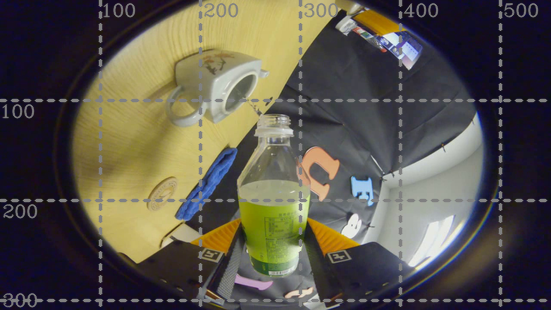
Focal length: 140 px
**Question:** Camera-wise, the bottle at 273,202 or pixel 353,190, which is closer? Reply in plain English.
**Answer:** Weighing the bottle at 273,202 against pixel 353,190 for camera distance, the nearer is the bottle at 273,202.

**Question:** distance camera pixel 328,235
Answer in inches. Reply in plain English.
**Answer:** The z-distance from the camera to pixel 328,235 is 3.6 inches.

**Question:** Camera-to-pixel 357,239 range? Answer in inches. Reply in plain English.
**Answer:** The estimated depth of pixel 357,239 from the camera is 35.2 inches.

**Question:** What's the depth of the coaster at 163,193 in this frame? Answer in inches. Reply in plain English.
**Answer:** The estimated depth of the coaster at 163,193 from the camera is 8.6 inches.

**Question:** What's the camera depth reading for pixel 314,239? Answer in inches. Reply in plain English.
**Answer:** Along the camera's viewing axis, pixel 314,239 is 3.6 inches out.

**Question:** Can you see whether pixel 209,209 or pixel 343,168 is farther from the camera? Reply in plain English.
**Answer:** Ranking pixel 209,209 and pixel 343,168 by depth, the farther comes out as pixel 343,168.

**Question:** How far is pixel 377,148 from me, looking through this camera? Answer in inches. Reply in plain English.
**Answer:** The estimated depth of pixel 377,148 from the camera is 41.1 inches.

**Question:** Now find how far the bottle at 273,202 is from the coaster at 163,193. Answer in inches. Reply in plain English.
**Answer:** Measured point to point, the coaster at 163,193 and the bottle at 273,202 are 11.5 inches apart.

